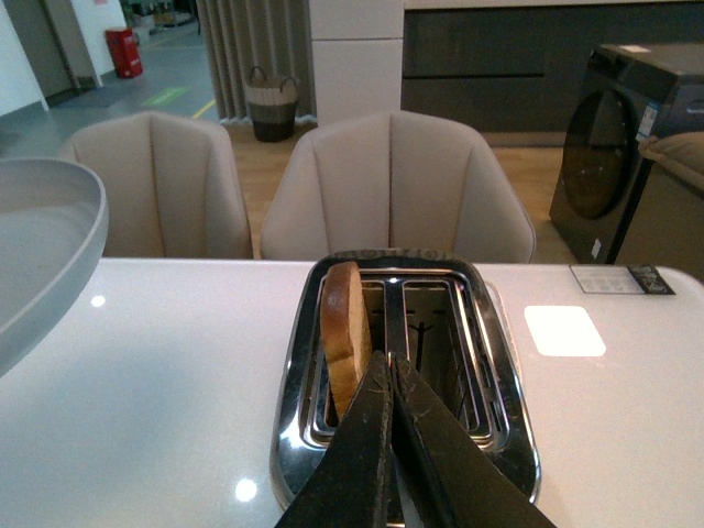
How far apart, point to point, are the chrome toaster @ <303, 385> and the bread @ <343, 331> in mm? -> 45 mm.
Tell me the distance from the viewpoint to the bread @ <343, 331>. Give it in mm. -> 271 mm.
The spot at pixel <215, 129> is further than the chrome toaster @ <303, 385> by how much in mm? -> 616 mm.
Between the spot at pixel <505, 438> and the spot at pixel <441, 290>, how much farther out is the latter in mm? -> 125 mm.
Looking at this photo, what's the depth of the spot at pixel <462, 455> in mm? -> 68 mm.
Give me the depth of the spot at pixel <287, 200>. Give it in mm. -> 809 mm.
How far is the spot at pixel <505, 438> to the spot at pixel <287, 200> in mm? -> 640 mm.
